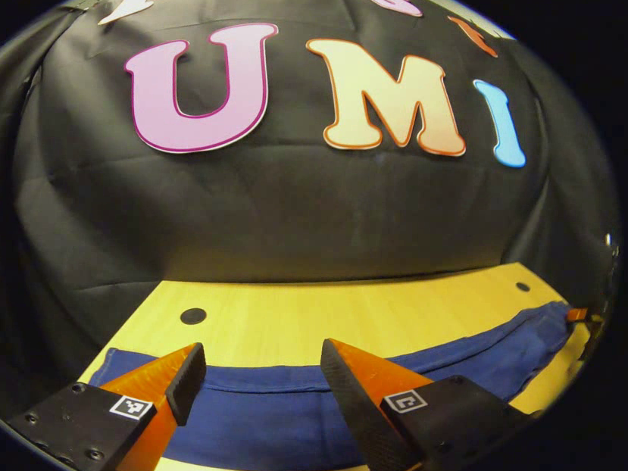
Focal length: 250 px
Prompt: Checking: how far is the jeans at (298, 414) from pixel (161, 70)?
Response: roughly 39.0 cm

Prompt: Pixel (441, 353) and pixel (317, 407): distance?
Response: They're about 15.0 cm apart.

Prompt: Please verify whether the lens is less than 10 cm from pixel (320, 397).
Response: No.

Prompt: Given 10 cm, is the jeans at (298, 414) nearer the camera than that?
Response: No.

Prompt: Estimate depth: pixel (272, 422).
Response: I'd estimate 13.5 cm.

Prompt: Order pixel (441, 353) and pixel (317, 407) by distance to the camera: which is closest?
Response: Closer: pixel (317, 407)

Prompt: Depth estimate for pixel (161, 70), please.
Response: 15.6 cm or so.

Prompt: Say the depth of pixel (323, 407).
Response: The camera is 15.6 cm from pixel (323, 407).

